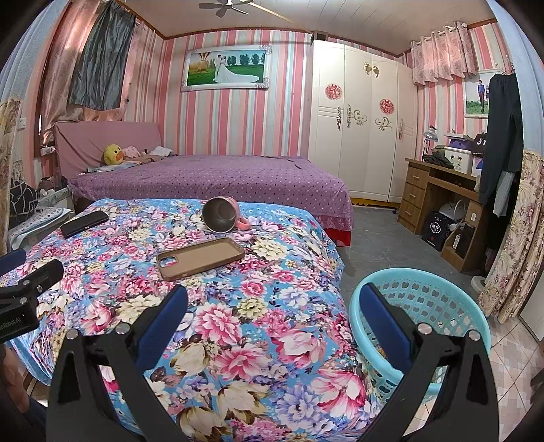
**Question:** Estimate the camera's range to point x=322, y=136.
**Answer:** From the lens, point x=322, y=136 is about 229.2 centimetres away.

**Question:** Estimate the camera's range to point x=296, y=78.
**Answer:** From the lens, point x=296, y=78 is about 252.7 centimetres away.

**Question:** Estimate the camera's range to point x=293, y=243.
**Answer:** From the lens, point x=293, y=243 is about 39.5 centimetres away.

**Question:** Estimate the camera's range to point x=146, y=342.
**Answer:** From the lens, point x=146, y=342 is about 6.0 centimetres away.

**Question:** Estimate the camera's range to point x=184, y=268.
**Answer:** From the lens, point x=184, y=268 is about 30.9 centimetres away.

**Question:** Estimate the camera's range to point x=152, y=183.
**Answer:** From the lens, point x=152, y=183 is about 110.0 centimetres away.

